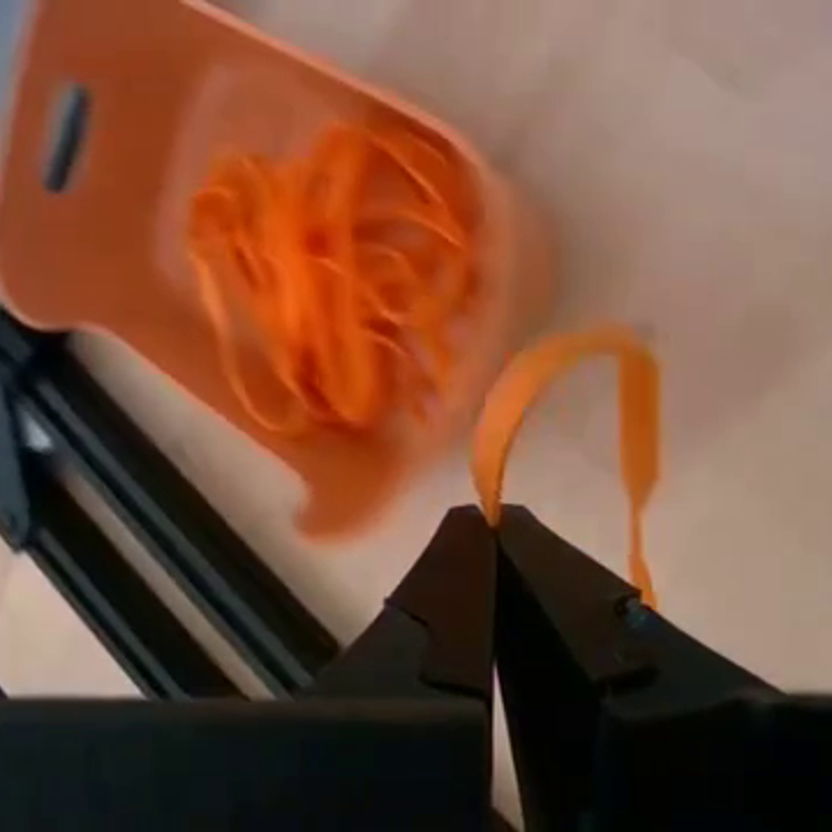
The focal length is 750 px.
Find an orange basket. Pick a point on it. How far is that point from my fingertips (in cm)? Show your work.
Where the fingertips would meet: at (487, 554), depth ≈ 11.0 cm
Orange basket: at (158, 84), depth ≈ 22.9 cm
Forward = object depth - fingertip depth = 22.9 - 11.0 = 11.9 cm
Right of the fingertips ≈ -9.0 cm
Down from the fingertips ≈ -12.3 cm
Distance = √(forward² + right² + down²) = √(11.9² + (-9.0)² + (-12.3)²) = 19.3 cm
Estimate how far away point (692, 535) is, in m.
0.20
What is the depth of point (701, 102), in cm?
17.6
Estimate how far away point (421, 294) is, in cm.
20.4
